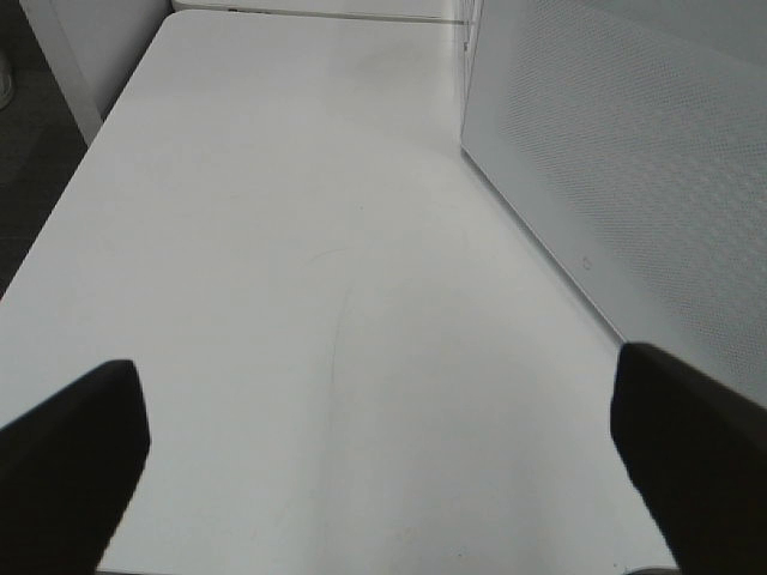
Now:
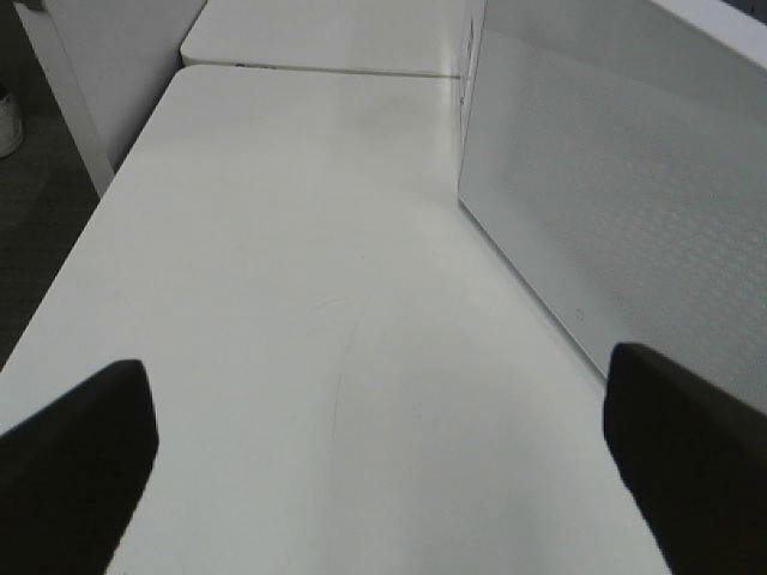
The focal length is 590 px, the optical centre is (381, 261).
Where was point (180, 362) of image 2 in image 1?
[174, 314]
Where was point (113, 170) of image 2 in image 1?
[101, 118]
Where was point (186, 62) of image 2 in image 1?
[176, 7]
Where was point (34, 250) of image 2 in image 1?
[28, 208]
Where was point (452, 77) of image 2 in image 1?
[455, 22]
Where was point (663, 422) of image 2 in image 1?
on the gripper
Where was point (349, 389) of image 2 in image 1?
[348, 342]
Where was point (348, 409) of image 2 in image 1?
[347, 361]
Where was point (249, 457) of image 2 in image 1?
[247, 408]
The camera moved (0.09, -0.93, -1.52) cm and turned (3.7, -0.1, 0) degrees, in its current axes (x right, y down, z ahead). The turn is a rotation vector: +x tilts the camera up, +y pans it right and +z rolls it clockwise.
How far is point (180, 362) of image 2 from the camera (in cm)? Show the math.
Same point in image 1: (174, 314)
Lens distortion: small
Without the rotation = (174, 314) rotated by (-3.7, 0.1, 0) degrees = (174, 353)
Parallax in y = 353 − 362 = -9 px, too small to triangulate
Depth ≈ 45.1 cm
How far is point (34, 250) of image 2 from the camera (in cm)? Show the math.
Same point in image 1: (28, 208)
Lens distortion: small
Without the rotation = (28, 208) rotated by (-3.7, 0.1, 0) degrees = (31, 246)
Parallax in y = 246 − 250 = -4 px, too small to triangulate
Depth ≈ 154.1 cm
